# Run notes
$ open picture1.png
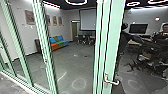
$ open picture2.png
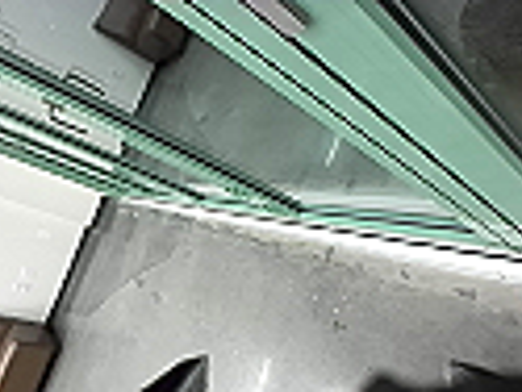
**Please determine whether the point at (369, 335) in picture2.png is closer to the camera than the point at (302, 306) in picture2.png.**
Yes.

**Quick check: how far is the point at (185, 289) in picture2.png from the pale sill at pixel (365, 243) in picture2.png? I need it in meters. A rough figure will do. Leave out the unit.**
1.4

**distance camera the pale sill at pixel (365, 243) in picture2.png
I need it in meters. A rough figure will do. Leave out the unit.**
1.4

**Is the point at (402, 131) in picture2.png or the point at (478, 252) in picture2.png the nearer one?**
point at (402, 131) in picture2.png

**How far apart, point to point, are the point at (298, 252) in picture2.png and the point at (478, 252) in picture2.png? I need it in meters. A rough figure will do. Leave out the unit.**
0.8

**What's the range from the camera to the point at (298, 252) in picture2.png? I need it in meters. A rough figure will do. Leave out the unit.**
1.7

